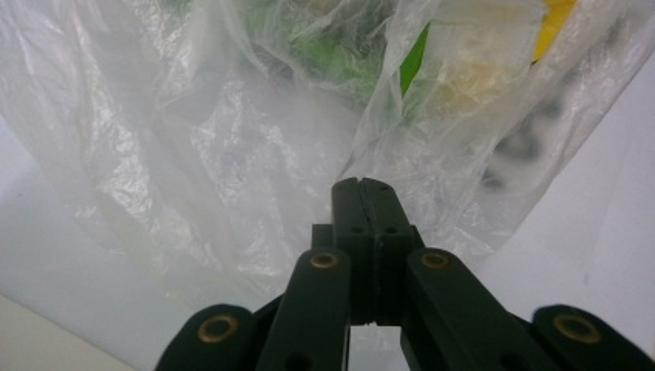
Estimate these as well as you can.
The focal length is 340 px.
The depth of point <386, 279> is 3.1 inches.
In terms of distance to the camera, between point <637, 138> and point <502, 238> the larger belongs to point <637, 138>.
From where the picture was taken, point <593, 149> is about 7.4 inches away.
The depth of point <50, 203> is 5.7 inches.
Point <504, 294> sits 6.2 inches from the camera.
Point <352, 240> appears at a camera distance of 3.1 inches.
